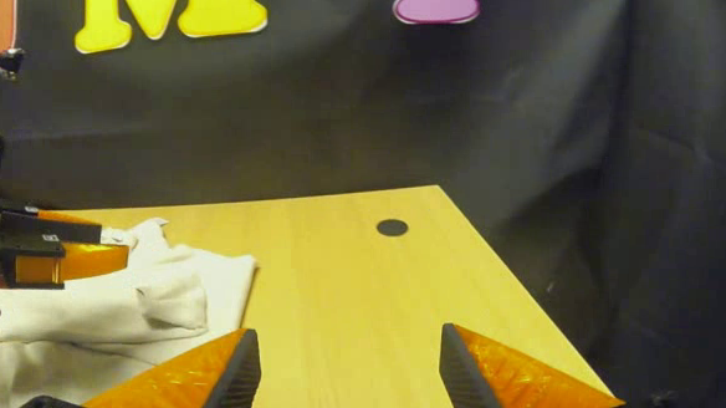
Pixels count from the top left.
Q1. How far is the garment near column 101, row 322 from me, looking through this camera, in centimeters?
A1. Around 39.6cm.

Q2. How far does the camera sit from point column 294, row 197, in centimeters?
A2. It's 78.2cm away.

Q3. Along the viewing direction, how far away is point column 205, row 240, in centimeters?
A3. Depth: 64.0cm.

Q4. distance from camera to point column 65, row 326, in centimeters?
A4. 37.8cm or so.

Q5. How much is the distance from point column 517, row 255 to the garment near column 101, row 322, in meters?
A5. Roughly 0.819m in a straight line.

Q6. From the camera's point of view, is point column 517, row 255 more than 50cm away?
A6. yes

